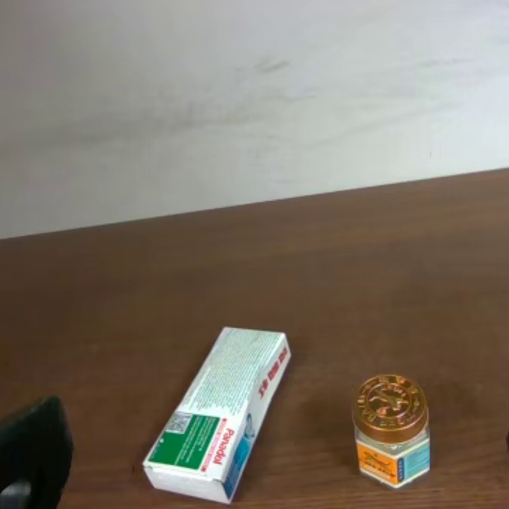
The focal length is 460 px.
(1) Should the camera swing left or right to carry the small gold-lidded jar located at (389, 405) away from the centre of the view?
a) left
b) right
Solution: a
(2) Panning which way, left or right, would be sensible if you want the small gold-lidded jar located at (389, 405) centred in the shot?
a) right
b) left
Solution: a
